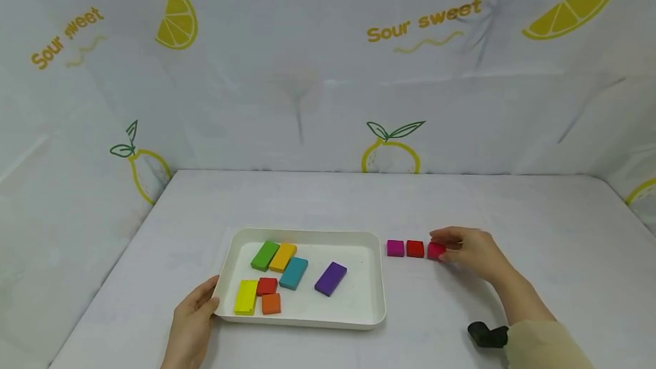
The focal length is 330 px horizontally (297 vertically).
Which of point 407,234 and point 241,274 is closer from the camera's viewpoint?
point 241,274

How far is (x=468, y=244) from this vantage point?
1.733ft

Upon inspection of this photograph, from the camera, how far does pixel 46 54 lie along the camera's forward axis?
494 millimetres

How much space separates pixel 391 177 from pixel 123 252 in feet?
1.923

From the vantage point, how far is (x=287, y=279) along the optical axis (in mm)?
564

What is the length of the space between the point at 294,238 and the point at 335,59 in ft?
1.212

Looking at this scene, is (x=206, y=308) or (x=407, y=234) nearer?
(x=206, y=308)

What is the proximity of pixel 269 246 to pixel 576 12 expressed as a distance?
0.641m

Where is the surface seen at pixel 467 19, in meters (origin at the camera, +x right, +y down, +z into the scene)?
(0.209, -0.276, 0.512)

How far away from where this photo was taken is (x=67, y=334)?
0.490m

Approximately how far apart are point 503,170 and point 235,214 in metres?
0.601

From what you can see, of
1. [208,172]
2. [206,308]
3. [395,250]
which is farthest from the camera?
[208,172]

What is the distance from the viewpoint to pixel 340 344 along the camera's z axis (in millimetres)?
486

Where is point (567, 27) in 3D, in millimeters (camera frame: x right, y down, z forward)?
(366, -267, 529)

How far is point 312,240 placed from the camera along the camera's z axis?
62.9cm

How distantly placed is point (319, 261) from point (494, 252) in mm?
280

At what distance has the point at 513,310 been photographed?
0.455 m

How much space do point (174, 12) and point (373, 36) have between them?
0.321 meters

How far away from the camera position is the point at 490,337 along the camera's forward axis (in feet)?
1.506

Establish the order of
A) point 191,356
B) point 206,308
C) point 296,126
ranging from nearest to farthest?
point 191,356, point 206,308, point 296,126

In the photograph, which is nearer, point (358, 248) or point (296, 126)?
point (358, 248)

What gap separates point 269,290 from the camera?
1.798ft

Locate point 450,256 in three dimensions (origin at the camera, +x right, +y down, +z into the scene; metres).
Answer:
(0.202, 0.133, 0.562)
